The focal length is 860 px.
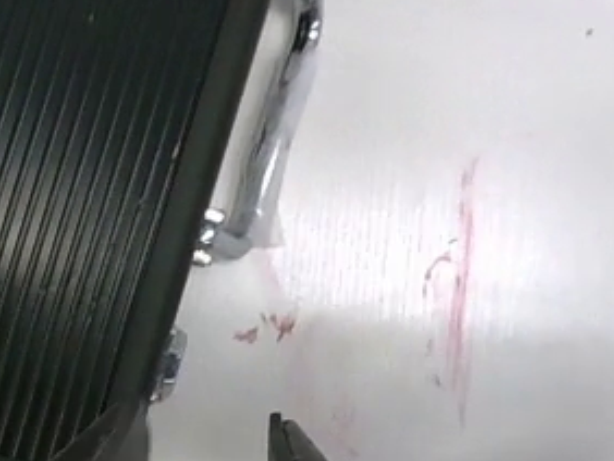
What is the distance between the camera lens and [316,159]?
34.6 cm

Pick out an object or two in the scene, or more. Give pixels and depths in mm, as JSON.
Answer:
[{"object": "chrome handle", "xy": [277, 127], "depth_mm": 329}]

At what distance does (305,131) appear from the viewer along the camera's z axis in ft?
1.13

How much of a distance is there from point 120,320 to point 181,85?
7.3cm

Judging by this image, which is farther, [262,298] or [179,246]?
[262,298]

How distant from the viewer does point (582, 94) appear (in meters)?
0.40

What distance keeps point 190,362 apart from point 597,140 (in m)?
0.21

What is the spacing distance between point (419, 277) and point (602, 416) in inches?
4.51

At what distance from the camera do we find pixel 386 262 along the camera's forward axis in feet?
1.17

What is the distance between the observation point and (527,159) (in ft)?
1.26

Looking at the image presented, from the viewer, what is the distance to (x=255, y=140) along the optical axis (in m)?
0.33

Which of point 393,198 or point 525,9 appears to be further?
point 525,9

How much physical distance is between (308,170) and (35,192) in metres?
0.13

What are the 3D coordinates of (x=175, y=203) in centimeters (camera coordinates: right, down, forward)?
(-4.0, -0.8, 25.7)

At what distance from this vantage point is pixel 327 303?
344mm

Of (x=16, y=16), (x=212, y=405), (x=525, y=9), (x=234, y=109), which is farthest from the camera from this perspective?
(x=525, y=9)

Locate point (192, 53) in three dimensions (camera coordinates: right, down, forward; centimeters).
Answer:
(-3.5, -5.3, 26.2)

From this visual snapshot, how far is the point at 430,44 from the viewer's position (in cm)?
36.9
